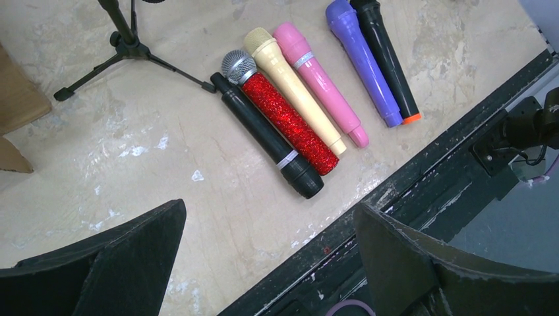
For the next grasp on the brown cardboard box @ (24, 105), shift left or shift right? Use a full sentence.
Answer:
Relative to the end effector, the brown cardboard box @ (24, 105) falls on the left.
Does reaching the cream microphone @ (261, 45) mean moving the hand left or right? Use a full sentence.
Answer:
For alignment with the cream microphone @ (261, 45), the direction of travel is left.
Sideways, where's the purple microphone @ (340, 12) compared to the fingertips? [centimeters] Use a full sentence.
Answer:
Measured sideways from the fingers, the position of the purple microphone @ (340, 12) is 10.1cm right.
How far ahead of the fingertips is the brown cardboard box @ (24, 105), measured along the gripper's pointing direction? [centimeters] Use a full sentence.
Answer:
The axial distance from the jaws to the brown cardboard box @ (24, 105) is 22.6cm.
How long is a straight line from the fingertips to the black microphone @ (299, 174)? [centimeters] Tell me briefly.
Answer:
Straight-line range from the fingertips to the black microphone @ (299, 174): 26.5cm.
